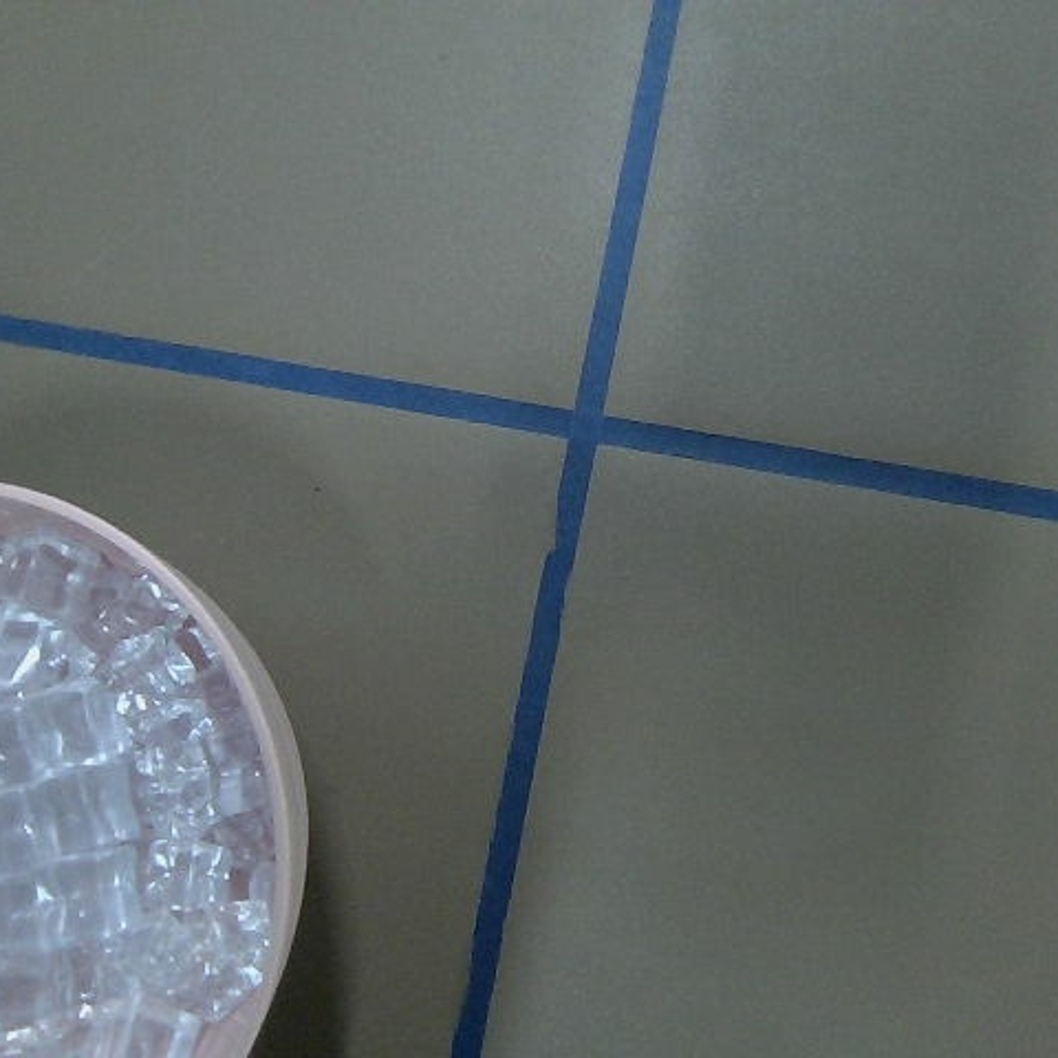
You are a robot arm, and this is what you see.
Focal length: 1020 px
**Question:** If the camera pans left, does the ice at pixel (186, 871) leave the frame earlier or later than whatever is at the centre right now?
[A] earlier [B] later
**Answer:** B

**Question:** If a curtain were drawn across the photo starting from the left edge, would the ice be hidden before the centre is?
[A] no [B] yes
**Answer:** B

